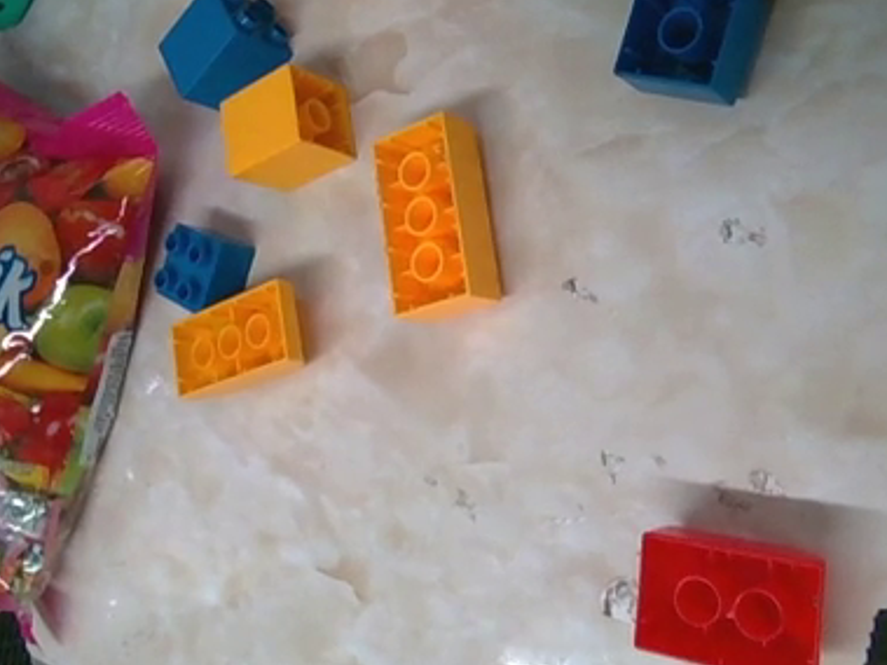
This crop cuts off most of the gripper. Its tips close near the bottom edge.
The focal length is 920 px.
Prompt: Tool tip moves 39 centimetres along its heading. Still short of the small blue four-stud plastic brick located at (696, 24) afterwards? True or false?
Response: false

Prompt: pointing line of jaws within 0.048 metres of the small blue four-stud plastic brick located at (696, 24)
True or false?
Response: false

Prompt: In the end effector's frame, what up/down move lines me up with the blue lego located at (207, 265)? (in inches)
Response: 2.9 inches down

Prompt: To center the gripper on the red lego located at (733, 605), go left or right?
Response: right

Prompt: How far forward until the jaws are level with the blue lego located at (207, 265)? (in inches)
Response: 10.8 inches

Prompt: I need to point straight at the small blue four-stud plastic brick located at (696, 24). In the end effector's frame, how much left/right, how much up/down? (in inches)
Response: 2.8 inches right, 1.3 inches up

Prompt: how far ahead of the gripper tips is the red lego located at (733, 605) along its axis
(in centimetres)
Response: 11.0 centimetres

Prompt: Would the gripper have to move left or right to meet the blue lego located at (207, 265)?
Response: left

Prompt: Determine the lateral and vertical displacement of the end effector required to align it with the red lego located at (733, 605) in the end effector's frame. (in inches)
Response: 2.9 inches right, 3.9 inches down

